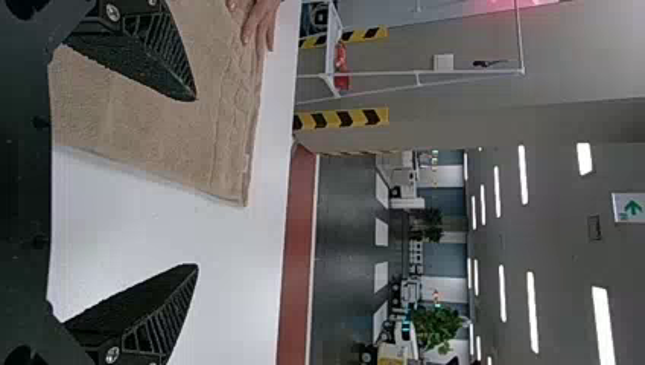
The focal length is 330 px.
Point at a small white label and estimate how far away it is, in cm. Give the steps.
Location: (630, 201)
Endpoints: (628, 193), (628, 222)
Size in pixels = 222 - 193 = 29 px
Physical size ≈ 22.0 cm
Distance = focal length × physical size / size in pixels = 330 × 22.0 / 29 = 250.3 cm
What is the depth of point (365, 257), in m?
5.735
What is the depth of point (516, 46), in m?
2.053
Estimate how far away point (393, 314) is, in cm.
892.0
